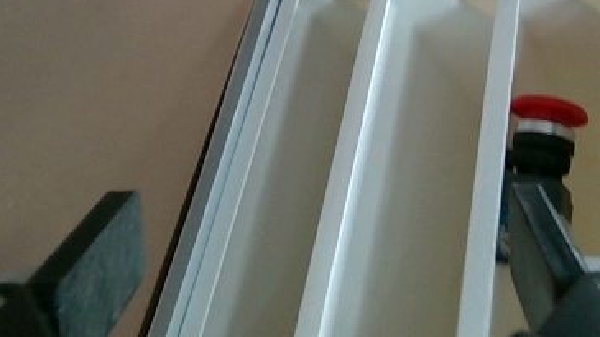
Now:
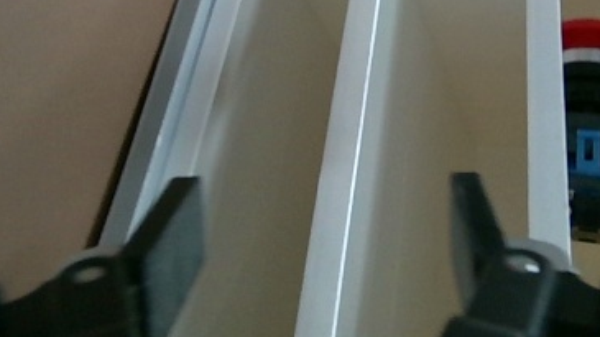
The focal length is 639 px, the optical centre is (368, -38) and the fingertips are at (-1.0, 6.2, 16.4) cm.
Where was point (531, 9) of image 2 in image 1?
[488, 91]
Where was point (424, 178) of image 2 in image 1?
[428, 201]
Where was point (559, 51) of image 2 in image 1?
[506, 127]
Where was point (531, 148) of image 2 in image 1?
[474, 207]
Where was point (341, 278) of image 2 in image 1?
[329, 295]
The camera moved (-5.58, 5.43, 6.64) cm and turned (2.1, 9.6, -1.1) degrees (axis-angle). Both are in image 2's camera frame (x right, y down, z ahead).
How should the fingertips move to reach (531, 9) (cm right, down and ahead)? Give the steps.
Match in image 1: (488, 91)
Lens distortion: small
With the camera's turn undone = (488, 91) rotated by (-2.1, -9.6, 1.1) degrees = (377, 114)
Parallax in x = 377 - 531 = -154 px
Pixels from centre = 377 - 368 = 9 px
Depth = (focal length * move right - pixels from centre * move ahead) / parallax = (639 * (-5.58) - 9 * 6.64) / (-154) = (-3565.62 - 59.76) / (-154) = -3625.38 / (-154) = 23.5 cm
Right of the camera = (x - centre x) * depth / focal length = (531 - 368) * 23.5 / 639 = 6.0 cm
Down from the camera = (y - centre y) * depth / focal length = (9 - (-38)) * 23.5 / 639 = 1.7 cm
Offset = (right, down, depth) - fingertips = (6.0, 1.7, 23.5) - (-1.0, 6.2, 16.4) = (7.0, -4.5, 7.1) cm
Between the fingers? no
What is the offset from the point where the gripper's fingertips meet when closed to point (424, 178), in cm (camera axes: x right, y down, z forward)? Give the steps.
Match in image 1: (428, 201)
Lens distortion: small
With the camera's turn undone = (428, 201) rotated by (-2.1, -9.6, 1.1) degrees = (316, 228)
Parallax in x = 316 - 424 = -108 px
Pixels from centre = 316 - 368 = -52 px
Depth = (focal length * move right - pixels from centre * move ahead) / parallax = (639 * (-5.58) - (-52) * 6.64) / (-108) = (-3565.62 - (-345.28)) / (-108) = -3220.34 / (-108) = 29.8 cm
Right of the camera = (x - centre x) * depth / focal length = (424 - 368) * 29.8 / 639 = 2.6 cm
Down from the camera = (y - centre y) * depth / focal length = (178 - (-38)) * 29.8 / 639 = 10.1 cm
Offset = (right, down, depth) - fingertips = (2.6, 10.1, 29.8) - (-1.0, 6.2, 16.4) = (3.6, 3.9, 13.4) cm
Between the fingers? no
